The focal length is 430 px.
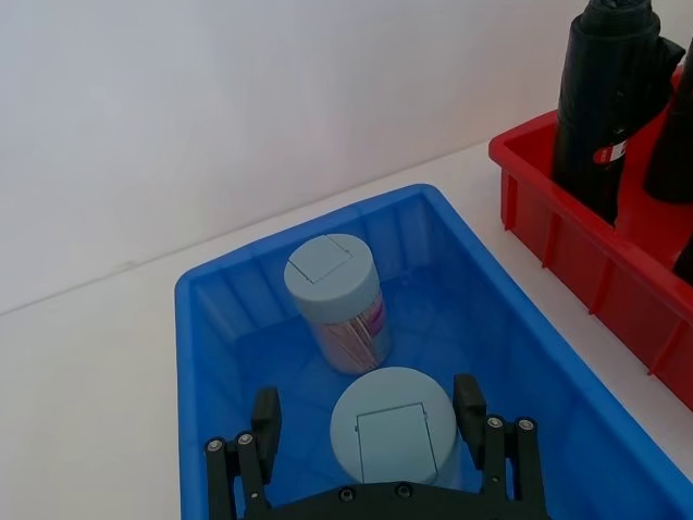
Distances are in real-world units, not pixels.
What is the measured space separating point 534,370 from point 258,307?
0.585ft

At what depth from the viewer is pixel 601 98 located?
0.683 feet

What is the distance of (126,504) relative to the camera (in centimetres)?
25.2

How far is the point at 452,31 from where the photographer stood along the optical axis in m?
0.33

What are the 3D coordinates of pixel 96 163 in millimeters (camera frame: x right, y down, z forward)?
(-184, -71, 314)

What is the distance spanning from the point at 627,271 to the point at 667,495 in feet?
0.35

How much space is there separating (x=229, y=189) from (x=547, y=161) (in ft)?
0.82

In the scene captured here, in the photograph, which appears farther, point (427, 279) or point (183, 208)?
point (183, 208)

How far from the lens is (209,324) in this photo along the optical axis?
270mm

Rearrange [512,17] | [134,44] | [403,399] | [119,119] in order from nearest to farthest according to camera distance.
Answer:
[403,399], [134,44], [119,119], [512,17]

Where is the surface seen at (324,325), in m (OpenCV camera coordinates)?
(-0.012, 0.035, 0.232)

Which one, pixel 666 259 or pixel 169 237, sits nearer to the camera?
pixel 666 259

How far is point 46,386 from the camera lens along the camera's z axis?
12.35 inches

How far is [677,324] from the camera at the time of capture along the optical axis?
201mm

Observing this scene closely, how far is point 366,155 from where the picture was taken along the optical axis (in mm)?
382

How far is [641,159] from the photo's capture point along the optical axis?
33.4cm

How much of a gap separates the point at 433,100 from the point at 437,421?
29.3 cm

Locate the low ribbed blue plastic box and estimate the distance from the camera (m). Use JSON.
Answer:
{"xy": [328, 220], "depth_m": 0.277}
